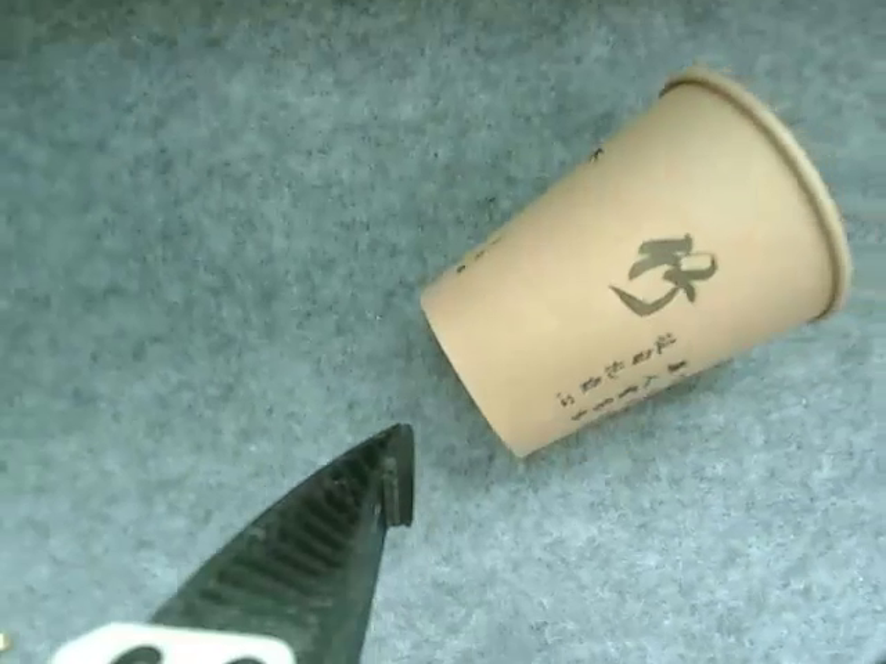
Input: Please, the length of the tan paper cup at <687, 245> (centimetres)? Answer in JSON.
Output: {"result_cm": 8.9}
